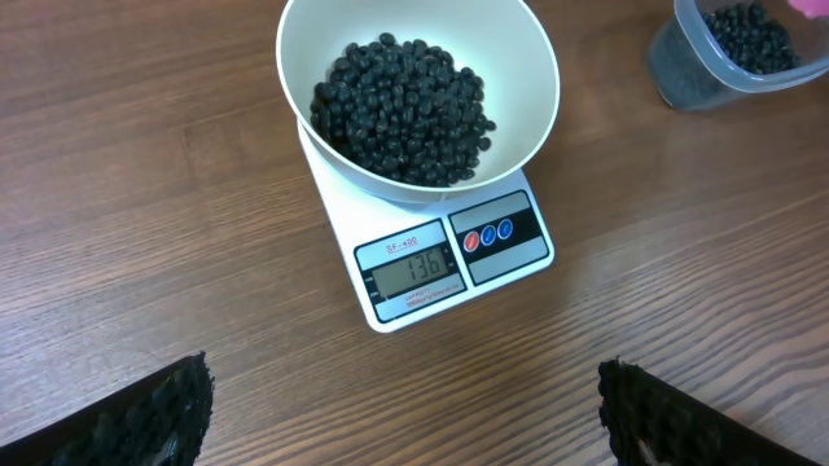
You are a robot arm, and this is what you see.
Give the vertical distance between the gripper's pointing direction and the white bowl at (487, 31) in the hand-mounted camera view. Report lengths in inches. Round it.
3 in up
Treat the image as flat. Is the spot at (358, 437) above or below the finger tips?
below
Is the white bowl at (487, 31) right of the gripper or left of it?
right
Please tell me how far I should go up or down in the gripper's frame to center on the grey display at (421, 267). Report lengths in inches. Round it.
3 in down
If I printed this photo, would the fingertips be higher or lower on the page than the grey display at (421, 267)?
lower
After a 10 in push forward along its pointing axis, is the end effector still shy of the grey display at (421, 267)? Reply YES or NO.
NO
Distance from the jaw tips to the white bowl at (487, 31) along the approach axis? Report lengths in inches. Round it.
10 in
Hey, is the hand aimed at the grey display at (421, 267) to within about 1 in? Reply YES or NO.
NO
